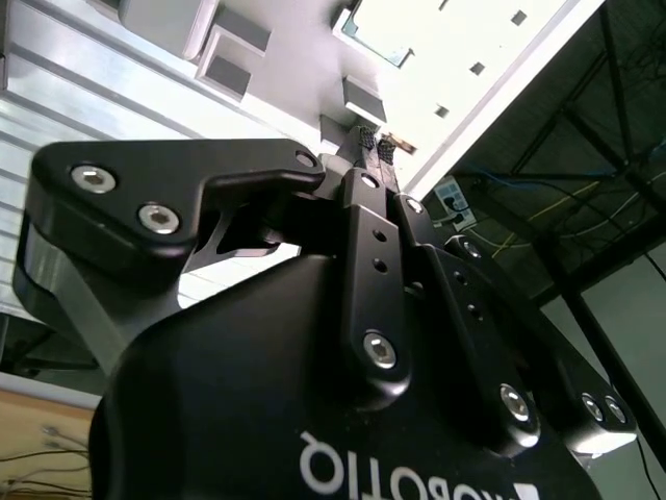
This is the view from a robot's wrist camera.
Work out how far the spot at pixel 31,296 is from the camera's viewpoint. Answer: 8.6cm.
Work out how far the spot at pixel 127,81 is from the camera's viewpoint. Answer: 30.5cm.
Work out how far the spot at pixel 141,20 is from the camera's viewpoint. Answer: 14.8cm.
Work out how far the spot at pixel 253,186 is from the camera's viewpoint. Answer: 10.5cm.
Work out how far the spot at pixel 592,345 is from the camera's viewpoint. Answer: 115.3cm.
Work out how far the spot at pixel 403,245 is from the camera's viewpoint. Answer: 11.8cm.
